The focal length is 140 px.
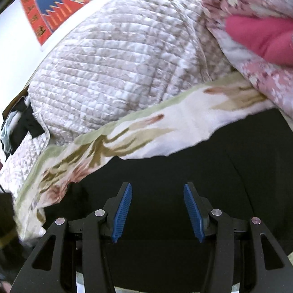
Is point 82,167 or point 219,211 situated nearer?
point 219,211

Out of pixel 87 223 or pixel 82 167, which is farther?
pixel 82 167

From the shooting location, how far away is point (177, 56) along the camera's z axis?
1.252ft

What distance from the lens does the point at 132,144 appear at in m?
0.315

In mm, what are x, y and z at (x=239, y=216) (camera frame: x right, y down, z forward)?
(83, 63, 92)

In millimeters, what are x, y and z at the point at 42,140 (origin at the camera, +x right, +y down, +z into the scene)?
(-548, -37, 582)

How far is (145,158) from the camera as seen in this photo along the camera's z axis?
0.234m

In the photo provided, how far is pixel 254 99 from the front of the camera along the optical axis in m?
0.225

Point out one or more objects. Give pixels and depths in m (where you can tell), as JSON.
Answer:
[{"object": "pants", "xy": [202, 180]}, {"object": "pink floral quilt", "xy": [281, 56]}, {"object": "quilted beige bedspread", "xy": [112, 74], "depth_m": 0.448}, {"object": "cream fleece blanket", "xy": [180, 117], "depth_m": 0.315}]

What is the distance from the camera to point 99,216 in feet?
0.236

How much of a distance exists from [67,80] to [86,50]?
155 millimetres

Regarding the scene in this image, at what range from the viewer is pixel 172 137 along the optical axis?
10.47 inches

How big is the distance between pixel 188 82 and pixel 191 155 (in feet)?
1.118

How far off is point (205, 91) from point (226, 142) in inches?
7.95

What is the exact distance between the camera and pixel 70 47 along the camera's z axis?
0.407 m

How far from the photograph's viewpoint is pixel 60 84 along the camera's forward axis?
0.496m

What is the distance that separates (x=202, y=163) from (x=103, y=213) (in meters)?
0.134

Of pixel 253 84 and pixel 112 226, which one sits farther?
pixel 253 84
